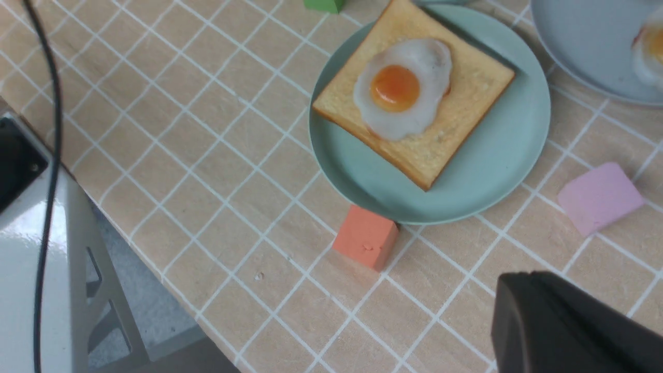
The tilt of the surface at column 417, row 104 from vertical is 75 degrees.
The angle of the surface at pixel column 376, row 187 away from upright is 88 degrees.
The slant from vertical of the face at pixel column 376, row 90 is 75 degrees.
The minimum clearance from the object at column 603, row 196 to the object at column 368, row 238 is 4 inches.
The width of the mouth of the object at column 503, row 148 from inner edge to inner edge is 7 inches.
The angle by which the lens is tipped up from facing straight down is 22 degrees.
